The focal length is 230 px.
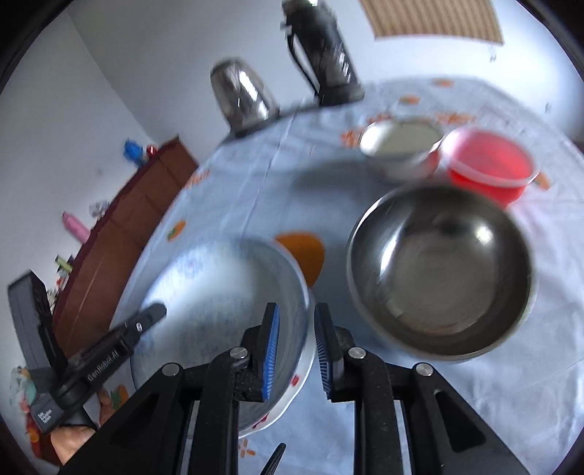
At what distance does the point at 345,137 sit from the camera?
0.358 m

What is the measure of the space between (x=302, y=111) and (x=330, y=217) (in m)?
0.472

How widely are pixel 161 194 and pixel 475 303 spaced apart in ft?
7.680

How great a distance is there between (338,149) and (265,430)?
38.5cm

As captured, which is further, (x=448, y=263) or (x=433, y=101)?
(x=433, y=101)

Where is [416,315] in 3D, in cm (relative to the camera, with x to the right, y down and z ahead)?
(8.2, 4.3, 13.0)

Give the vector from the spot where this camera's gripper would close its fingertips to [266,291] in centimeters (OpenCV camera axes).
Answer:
(-2.4, -0.3, 5.6)

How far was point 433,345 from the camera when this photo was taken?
10.5cm

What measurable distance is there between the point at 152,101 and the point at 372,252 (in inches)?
106.55

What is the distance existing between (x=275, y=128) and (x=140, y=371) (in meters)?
0.587

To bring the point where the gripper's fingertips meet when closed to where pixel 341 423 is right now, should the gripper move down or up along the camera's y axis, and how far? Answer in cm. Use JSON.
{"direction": "down", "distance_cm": 8.6}

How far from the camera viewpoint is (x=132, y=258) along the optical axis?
1.588 metres

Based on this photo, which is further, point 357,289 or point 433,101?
point 433,101

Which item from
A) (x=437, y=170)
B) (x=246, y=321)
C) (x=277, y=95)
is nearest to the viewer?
(x=246, y=321)

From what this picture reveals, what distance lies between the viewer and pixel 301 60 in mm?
426

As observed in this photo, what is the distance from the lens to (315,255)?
0.746ft

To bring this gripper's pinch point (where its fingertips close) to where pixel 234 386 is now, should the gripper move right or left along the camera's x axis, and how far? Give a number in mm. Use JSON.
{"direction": "left", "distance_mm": 21}

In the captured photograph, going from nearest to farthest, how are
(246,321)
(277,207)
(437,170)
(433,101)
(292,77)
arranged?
(246,321) → (437,170) → (277,207) → (433,101) → (292,77)

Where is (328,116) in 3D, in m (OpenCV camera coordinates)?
(0.081, -0.321, 0.459)

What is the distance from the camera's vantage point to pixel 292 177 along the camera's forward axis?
0.338 metres

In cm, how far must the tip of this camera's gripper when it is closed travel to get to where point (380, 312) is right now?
5.4

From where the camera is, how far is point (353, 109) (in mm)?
437

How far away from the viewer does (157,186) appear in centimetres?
182.2

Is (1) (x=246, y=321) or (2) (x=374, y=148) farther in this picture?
(2) (x=374, y=148)

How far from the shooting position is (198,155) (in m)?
2.240

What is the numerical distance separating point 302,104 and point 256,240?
2.076 ft

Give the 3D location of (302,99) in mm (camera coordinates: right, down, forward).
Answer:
(29, -528, 654)
